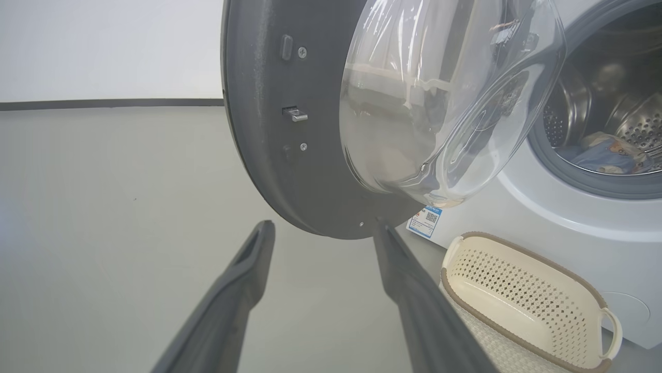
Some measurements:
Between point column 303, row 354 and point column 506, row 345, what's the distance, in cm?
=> approx 31.5 cm
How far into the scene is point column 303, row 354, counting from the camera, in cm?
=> 41.2 cm or so.
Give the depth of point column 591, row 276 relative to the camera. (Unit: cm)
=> About 45.7 cm from the camera.
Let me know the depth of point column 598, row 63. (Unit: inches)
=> Around 14.8 in.
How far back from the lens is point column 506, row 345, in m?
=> Around 0.377 m.
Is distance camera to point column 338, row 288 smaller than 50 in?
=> Yes.
